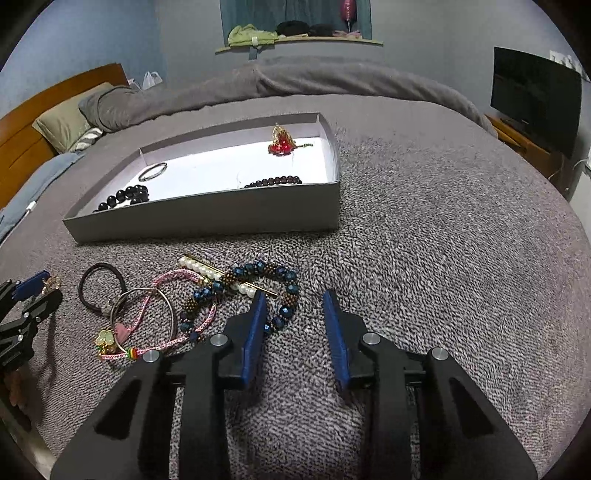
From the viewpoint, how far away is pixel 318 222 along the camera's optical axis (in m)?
0.14

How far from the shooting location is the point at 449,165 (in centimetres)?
20.5

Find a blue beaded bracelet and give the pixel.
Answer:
(259, 268)

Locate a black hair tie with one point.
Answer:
[80,286]

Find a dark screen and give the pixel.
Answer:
[536, 96]

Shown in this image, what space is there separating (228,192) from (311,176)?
9.5cm

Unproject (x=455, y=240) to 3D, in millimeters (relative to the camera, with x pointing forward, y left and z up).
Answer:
(128, -113, 1)

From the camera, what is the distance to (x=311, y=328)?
4.27 inches

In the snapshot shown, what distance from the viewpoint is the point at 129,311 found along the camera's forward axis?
0.386ft

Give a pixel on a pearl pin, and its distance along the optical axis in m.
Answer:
[209, 272], 0.131 m

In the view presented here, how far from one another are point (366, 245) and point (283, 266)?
0.05 meters

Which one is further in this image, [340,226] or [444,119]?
[444,119]

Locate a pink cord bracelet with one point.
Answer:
[174,275]

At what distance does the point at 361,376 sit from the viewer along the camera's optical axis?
6.3 centimetres

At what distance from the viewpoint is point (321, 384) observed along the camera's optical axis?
0.09 metres

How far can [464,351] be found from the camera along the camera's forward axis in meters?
0.09

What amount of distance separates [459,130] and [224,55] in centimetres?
232.1

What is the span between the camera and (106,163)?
415 mm

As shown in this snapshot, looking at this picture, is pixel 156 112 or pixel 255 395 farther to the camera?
pixel 156 112

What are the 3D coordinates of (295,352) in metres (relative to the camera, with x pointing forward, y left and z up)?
(0.102, -0.001, -0.054)

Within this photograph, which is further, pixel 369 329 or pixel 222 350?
pixel 369 329

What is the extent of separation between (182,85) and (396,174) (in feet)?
3.50
